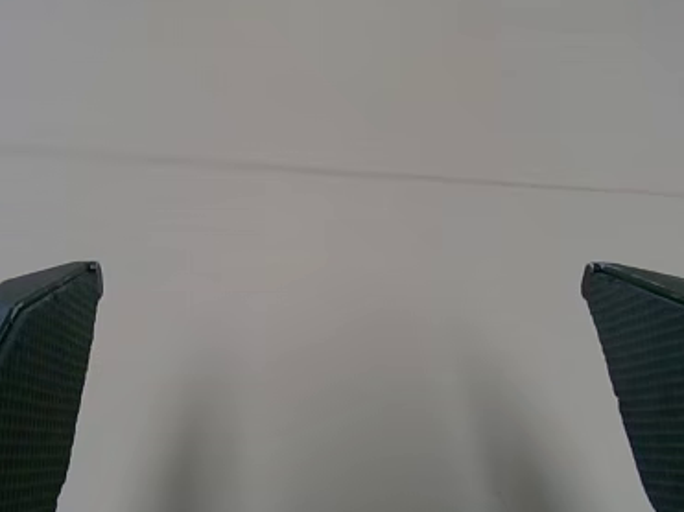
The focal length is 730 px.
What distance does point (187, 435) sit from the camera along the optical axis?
6.49 inches

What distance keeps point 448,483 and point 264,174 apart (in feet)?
0.404

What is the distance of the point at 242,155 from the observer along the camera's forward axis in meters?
0.255

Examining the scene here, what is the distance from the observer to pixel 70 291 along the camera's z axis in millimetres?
87

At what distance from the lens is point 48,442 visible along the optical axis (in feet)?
0.259

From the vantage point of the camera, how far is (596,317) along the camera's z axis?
0.107m

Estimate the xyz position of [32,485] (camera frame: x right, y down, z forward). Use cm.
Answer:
(-3.2, 2.4, 7.4)

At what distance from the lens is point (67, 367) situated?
0.281ft

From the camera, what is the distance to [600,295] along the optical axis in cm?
10.5

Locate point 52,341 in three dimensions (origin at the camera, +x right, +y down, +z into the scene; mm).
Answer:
(-33, 10, 80)

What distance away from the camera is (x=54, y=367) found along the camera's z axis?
8.1 cm

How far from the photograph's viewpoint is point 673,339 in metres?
0.086

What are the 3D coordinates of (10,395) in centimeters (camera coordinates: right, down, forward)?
(-3.2, 1.4, 6.8)
